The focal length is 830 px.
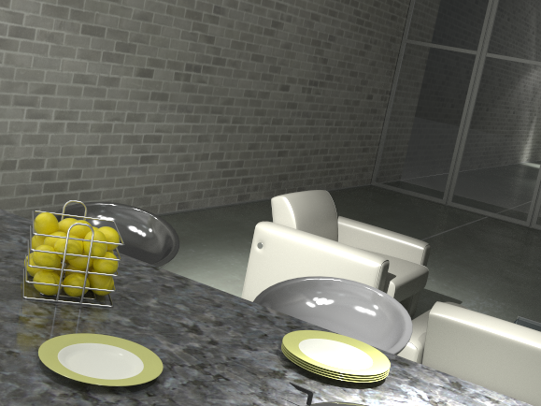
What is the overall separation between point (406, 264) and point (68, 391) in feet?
13.5

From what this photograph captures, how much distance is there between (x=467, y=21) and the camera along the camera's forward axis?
10.8 meters

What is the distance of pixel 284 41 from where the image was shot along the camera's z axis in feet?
27.2

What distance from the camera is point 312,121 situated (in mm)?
9357

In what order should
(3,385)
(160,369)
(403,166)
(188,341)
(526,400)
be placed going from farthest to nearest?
(403,166)
(526,400)
(188,341)
(160,369)
(3,385)

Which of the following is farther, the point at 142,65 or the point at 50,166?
the point at 142,65

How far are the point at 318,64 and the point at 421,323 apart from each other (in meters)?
5.83

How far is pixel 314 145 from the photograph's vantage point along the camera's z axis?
957 cm

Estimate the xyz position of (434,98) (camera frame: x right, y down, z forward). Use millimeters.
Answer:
(2168, -1381, 11041)

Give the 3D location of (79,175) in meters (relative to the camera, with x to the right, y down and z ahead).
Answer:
(-1.41, -0.20, 6.04)

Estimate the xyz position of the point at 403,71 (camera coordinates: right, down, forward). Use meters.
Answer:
(1.78, -1.77, 11.21)

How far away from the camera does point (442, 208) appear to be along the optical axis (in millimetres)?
10770

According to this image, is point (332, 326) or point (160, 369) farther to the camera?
point (332, 326)

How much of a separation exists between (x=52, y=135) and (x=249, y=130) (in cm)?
280

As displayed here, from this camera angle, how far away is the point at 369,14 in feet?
32.8

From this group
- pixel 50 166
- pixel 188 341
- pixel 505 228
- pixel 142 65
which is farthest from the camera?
pixel 505 228

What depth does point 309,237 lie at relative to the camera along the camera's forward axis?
4.91 meters

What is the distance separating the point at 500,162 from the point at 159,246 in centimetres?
855

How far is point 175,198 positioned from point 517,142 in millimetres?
5212

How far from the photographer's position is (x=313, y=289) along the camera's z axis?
2555 mm

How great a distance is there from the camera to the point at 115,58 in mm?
6042

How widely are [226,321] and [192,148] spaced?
18.3 feet

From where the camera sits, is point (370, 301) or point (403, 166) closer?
point (370, 301)
